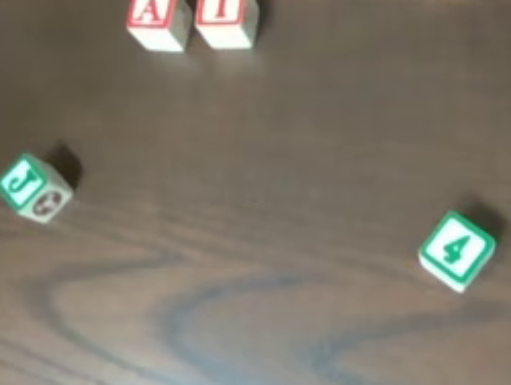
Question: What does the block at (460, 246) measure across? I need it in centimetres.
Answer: I'd estimate 3.0 centimetres.

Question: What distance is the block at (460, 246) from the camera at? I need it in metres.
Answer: That's 0.345 metres.

